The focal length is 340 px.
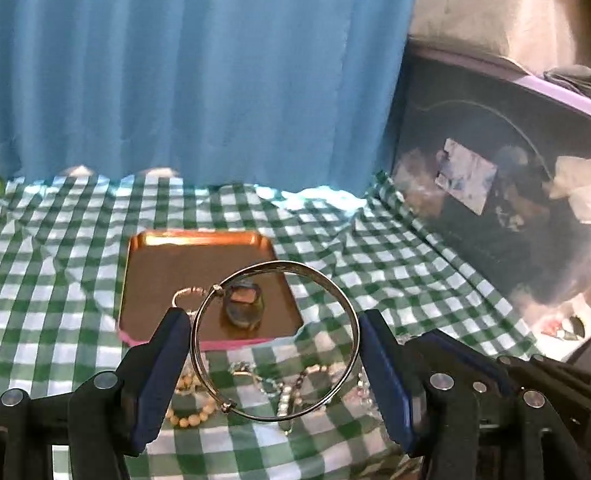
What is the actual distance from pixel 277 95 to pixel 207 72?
5.94 inches

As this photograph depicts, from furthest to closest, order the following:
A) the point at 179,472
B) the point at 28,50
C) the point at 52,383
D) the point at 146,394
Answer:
1. the point at 28,50
2. the point at 52,383
3. the point at 179,472
4. the point at 146,394

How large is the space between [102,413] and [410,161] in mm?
845

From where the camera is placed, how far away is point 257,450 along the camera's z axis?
0.300m

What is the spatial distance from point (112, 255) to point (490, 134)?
27.67 inches

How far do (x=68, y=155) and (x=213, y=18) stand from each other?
17.55 inches

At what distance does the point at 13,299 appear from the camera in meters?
0.354

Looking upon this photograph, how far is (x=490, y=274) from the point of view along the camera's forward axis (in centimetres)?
58.1

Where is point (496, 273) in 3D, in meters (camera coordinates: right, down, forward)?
(0.388, 0.068, 0.567)

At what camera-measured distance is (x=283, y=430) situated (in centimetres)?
32.5

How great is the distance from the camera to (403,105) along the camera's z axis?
0.790 meters

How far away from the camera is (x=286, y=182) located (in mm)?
771

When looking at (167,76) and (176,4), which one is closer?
(176,4)

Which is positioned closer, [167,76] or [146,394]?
[146,394]

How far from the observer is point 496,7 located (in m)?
0.385

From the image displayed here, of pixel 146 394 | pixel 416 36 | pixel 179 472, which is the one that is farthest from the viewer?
pixel 416 36

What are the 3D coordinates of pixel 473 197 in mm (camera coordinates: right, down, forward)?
(357, -81, 603)

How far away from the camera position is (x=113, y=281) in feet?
1.449

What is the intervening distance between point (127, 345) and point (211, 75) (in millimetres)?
506

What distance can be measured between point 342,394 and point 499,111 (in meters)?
0.545

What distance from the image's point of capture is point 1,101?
0.454m

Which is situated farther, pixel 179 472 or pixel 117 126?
pixel 117 126

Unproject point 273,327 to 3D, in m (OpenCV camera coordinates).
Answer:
(-0.029, 0.121, 0.454)
